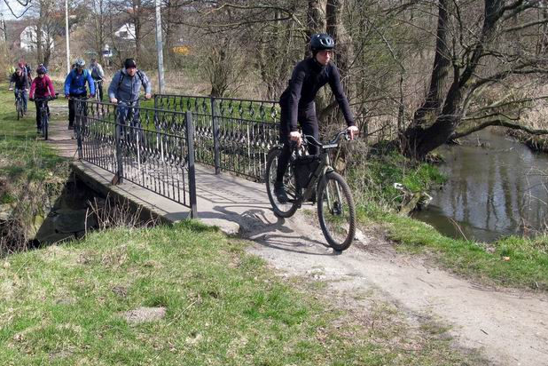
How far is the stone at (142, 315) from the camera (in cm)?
459.4
